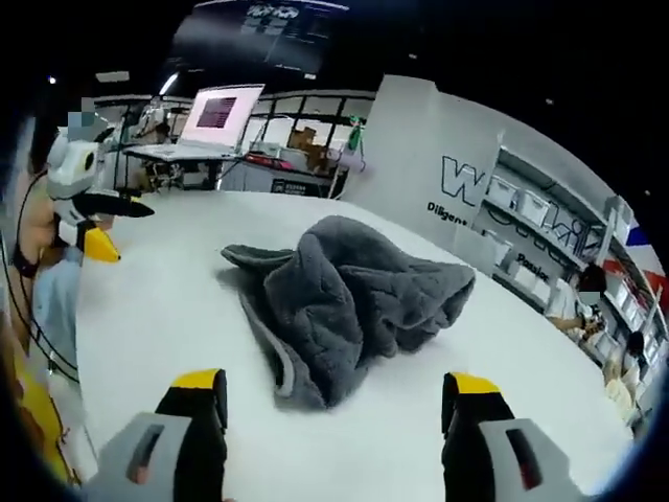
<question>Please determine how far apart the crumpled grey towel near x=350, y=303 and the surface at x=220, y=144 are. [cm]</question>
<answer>64.5</answer>
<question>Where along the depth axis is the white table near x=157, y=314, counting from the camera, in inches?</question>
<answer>6.4</answer>
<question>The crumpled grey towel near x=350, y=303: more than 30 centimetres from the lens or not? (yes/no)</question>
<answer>No</answer>
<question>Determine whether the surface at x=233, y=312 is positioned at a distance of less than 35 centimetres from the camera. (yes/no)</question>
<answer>Yes</answer>
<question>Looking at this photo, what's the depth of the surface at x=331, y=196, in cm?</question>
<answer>286.2</answer>
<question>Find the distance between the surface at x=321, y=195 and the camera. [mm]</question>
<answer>2785</answer>
